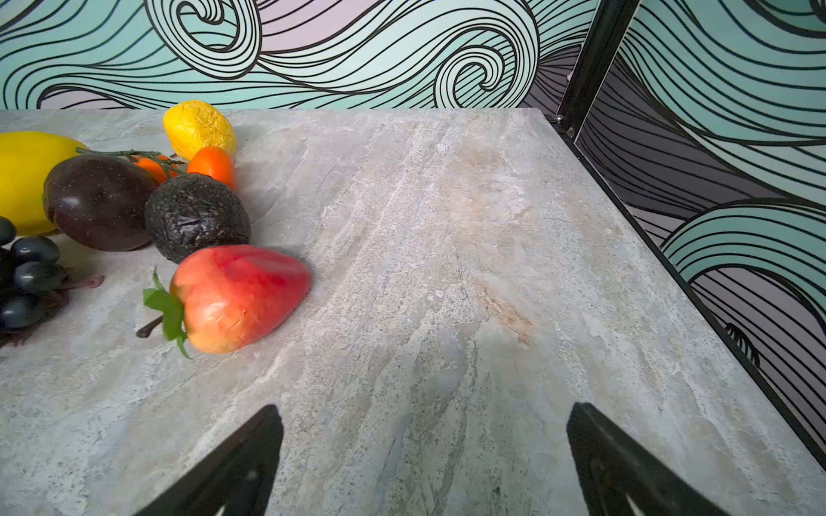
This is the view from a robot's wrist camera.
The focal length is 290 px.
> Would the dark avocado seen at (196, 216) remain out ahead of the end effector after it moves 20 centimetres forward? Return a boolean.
False
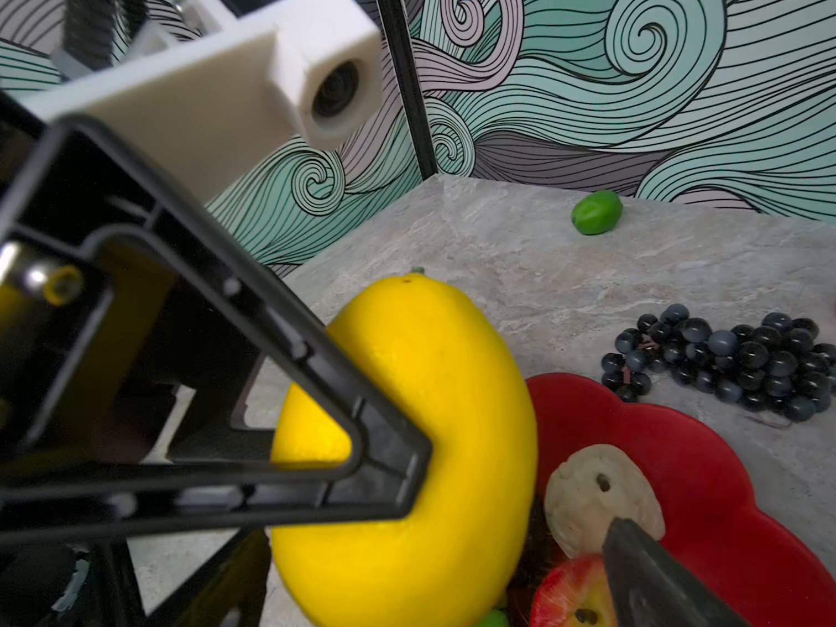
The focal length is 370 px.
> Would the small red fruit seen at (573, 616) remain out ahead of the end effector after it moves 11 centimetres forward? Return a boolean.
False
